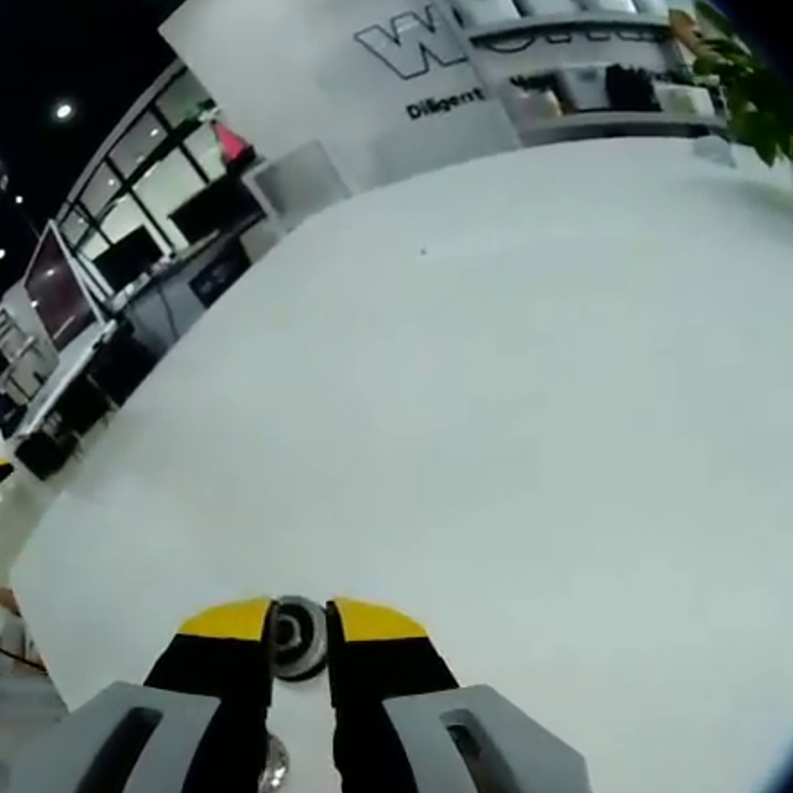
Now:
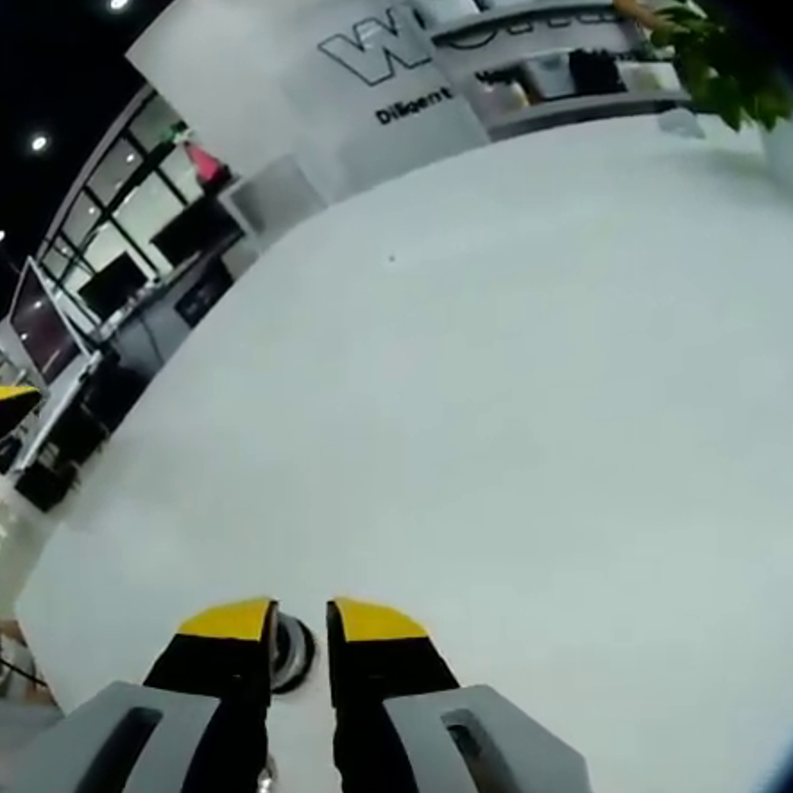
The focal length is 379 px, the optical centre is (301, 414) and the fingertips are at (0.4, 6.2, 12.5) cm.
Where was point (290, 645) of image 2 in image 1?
[314, 628]
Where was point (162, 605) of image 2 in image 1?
[163, 588]
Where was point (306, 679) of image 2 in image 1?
[322, 667]
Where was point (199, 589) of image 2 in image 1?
[207, 572]
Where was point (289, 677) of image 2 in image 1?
[313, 663]
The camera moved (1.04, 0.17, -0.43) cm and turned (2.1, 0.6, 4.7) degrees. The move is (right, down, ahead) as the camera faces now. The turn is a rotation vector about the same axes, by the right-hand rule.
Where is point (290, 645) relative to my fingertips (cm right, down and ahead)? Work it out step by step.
Same point in image 1: (314, 628)
Lens distortion: too large to triangulate
Estimated depth ~ 15.1 cm
Right of the camera ~ -0.5 cm
Down from the camera ~ 10.6 cm
Offset = (right, down, depth) - fingertips = (-0.5, 10.6, 15.1) - (0.4, 6.2, 12.5) = (-0.9, 4.4, 2.6) cm
Between the fingers? no
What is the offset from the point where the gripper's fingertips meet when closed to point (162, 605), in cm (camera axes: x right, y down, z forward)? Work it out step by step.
Same point in image 1: (163, 588)
Lens distortion: too large to triangulate
Estimated depth ~ 24.3 cm
Right of the camera ~ -10.4 cm
Down from the camera ~ 14.3 cm
Offset = (right, down, depth) - fingertips = (-10.4, 14.3, 24.3) - (0.4, 6.2, 12.5) = (-10.8, 8.1, 11.8) cm
Between the fingers? no
